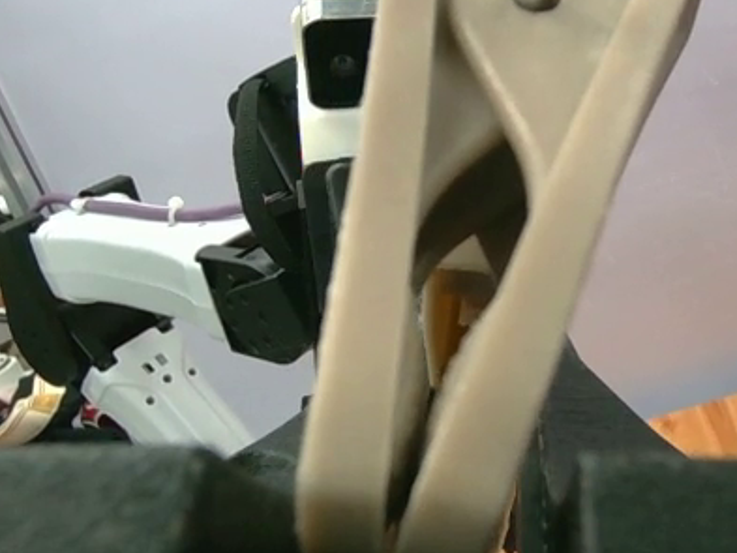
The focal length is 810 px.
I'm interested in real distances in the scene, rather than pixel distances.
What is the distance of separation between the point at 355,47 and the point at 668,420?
66.2 centimetres

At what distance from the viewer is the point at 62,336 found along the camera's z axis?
0.578m

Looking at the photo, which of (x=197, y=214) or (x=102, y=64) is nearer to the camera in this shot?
(x=197, y=214)

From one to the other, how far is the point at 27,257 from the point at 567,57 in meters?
0.532

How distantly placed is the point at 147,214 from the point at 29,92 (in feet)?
1.339

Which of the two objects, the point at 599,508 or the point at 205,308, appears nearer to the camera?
the point at 599,508

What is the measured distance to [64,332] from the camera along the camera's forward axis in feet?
1.897

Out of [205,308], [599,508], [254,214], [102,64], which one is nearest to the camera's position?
[599,508]

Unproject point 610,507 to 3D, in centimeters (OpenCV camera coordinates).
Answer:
(1.0, 0.9, 3.2)

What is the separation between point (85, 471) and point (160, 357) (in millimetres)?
585

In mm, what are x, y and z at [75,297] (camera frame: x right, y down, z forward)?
(-182, 11, 560)

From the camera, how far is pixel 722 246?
2.507 ft

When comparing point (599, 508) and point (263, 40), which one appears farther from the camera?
point (263, 40)

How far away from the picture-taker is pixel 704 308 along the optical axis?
79.2 cm

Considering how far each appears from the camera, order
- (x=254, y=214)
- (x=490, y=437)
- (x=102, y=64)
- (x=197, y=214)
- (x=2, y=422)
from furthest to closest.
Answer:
(x=2, y=422)
(x=102, y=64)
(x=197, y=214)
(x=254, y=214)
(x=490, y=437)

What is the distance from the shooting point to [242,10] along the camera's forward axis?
76.1cm

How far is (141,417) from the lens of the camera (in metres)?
0.593

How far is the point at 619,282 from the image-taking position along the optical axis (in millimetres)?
797

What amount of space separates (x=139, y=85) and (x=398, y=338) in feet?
2.632

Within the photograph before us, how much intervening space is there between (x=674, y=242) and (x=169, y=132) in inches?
20.05

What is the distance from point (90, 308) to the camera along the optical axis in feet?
1.904

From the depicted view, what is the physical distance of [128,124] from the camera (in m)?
0.827

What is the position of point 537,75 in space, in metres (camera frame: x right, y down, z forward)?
(0.015, -0.018, 0.071)
